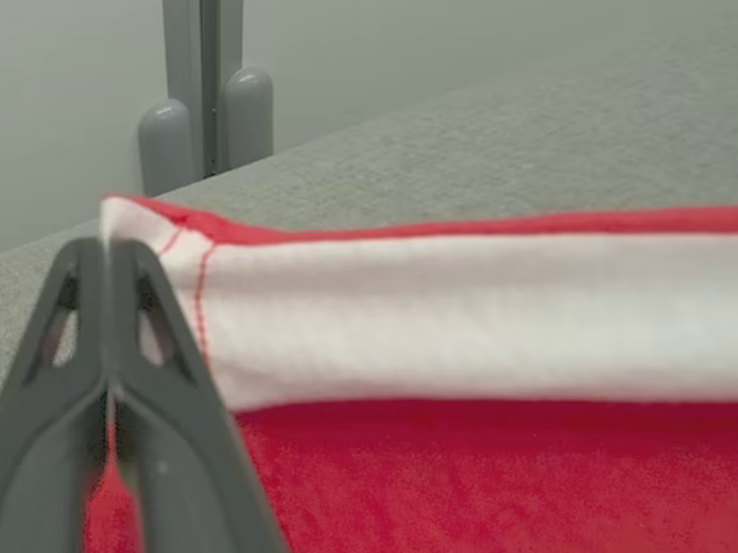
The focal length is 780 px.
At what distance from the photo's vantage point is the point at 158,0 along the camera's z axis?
465 mm

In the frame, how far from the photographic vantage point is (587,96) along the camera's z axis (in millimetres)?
324

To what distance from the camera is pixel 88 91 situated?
460 mm

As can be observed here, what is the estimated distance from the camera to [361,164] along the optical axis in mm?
279

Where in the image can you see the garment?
(619, 525)

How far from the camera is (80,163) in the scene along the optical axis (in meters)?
0.484

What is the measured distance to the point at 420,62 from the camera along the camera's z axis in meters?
0.659

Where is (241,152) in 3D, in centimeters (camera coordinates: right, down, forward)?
(-8.9, -9.0, 57.1)

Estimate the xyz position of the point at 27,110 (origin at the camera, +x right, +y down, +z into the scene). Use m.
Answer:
(-0.200, -0.099, 0.438)

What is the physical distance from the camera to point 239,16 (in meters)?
0.521

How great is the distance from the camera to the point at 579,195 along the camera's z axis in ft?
0.850
